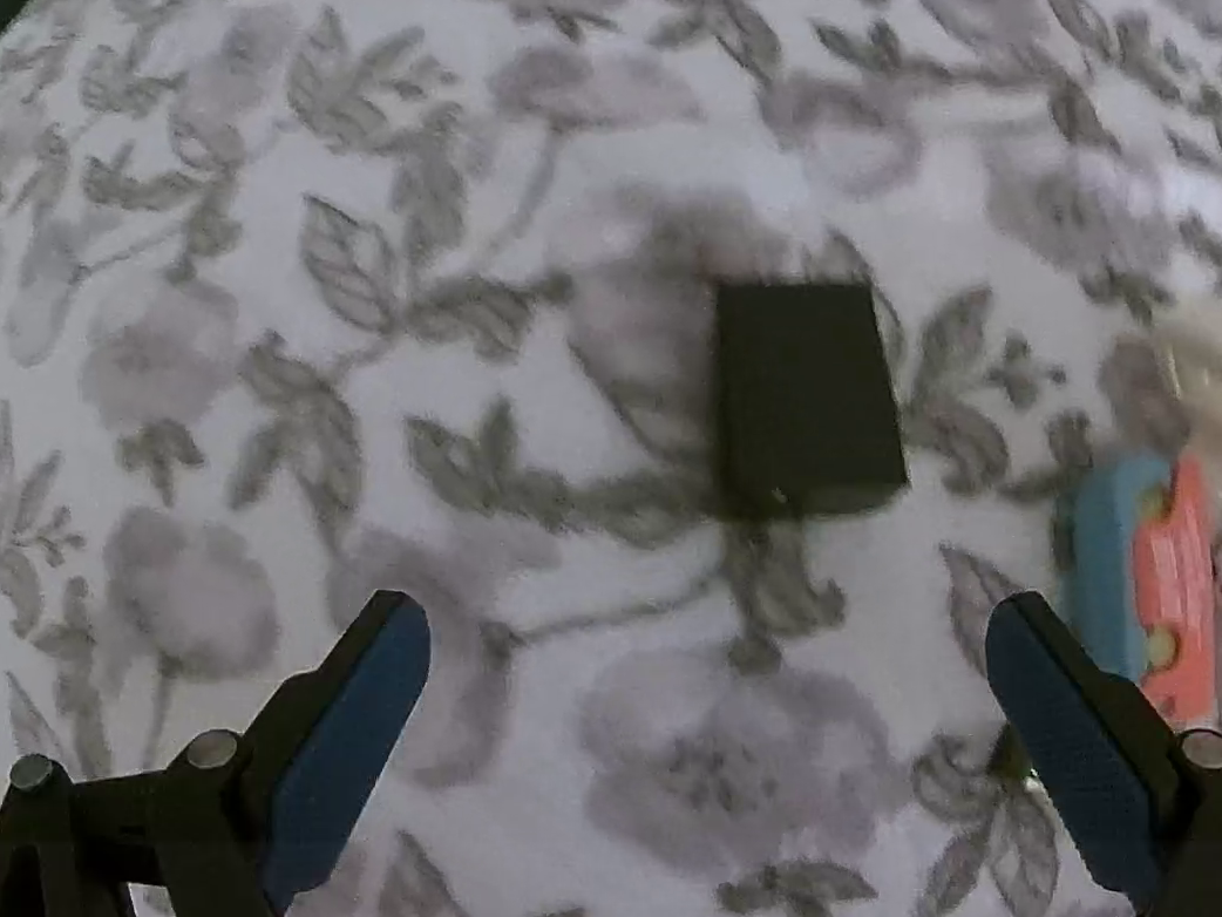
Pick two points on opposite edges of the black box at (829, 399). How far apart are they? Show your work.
True size ~ 4.0 cm
Opposite edges: (713, 403), (895, 397)
Size in pixels = sqrt((895 - 713)**2 + (403 - 397)**2) = 182 px
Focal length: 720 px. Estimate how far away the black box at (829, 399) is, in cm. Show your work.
Depth = focal length * true size / size in pixels = 720 * 4.0 / 182 = 15.8 cm
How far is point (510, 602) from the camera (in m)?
0.163
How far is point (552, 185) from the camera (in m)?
0.199
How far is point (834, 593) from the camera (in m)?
0.167
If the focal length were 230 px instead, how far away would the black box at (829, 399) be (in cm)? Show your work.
Depth = focal length * true size / size in pixels = 230 * 4.0 / 182 = 5.1 cm
